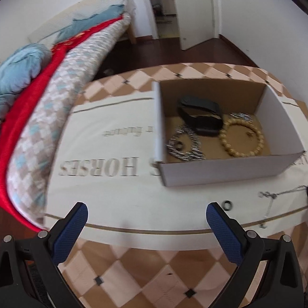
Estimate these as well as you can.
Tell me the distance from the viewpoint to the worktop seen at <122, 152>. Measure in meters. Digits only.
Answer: 0.216
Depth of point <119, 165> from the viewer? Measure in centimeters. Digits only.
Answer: 20.6
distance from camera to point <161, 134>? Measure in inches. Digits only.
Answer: 5.4
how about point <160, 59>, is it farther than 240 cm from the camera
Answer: Nope.
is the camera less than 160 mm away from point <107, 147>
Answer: Nope.
